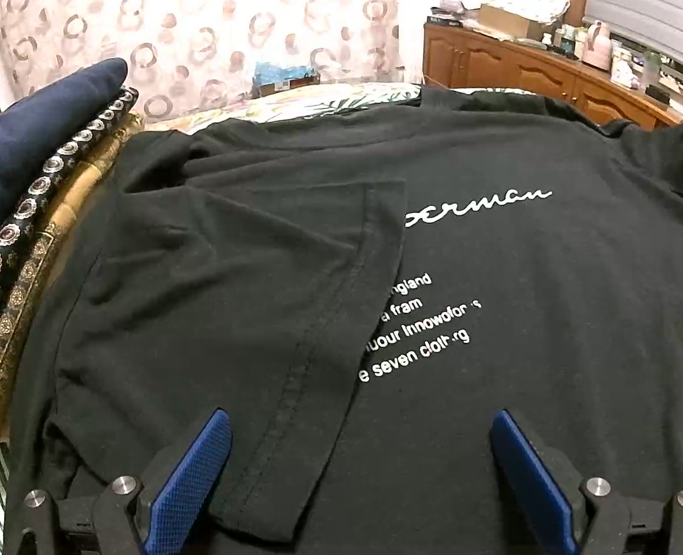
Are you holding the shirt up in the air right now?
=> No, it's lying spread out.
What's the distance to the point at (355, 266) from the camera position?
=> 15.9 cm
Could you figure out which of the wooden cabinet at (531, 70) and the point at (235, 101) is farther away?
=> the point at (235, 101)
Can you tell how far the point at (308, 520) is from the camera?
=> 8.7 cm
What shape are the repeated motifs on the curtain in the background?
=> They are mostly ring-shaped circles.
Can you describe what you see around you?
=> A dark shirt with white lettering is spread out in front of my two gripper fingers, with one sleeve folded across it. A stack of folded fabrics sits to the left. Behind are a patterned curtain and a wooden cabinet with various items on top.
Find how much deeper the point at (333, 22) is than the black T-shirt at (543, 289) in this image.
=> 138.6 cm
